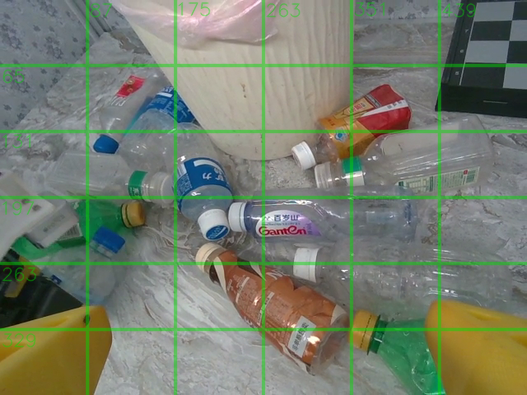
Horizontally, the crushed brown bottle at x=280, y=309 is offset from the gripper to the right.
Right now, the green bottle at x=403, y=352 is 184 mm from the gripper tips.
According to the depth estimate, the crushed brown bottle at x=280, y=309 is 254 mm from the camera.
